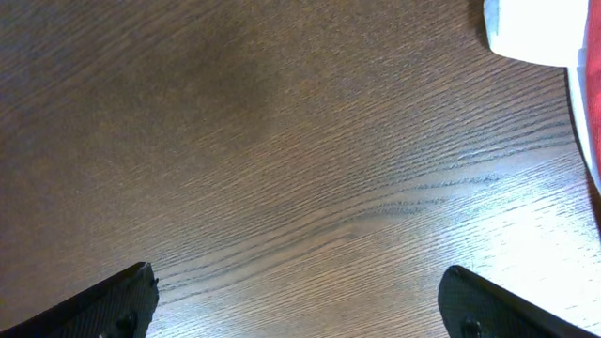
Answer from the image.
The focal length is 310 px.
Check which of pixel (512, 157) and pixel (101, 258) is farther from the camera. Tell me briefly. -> Pixel (101, 258) is more distant.
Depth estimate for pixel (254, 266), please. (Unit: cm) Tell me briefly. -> Somewhere near 22.1 cm.
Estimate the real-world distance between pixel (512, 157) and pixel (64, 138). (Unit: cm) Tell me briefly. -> I'd say 30.5 cm.
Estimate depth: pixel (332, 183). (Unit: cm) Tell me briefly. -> Somewhere near 20.2 cm.
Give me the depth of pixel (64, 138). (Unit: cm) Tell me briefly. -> I'd say 22.1 cm.
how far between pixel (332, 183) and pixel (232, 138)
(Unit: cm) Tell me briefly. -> Just about 7.4 cm.
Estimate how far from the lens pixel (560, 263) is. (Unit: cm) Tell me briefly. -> About 19.3 cm.
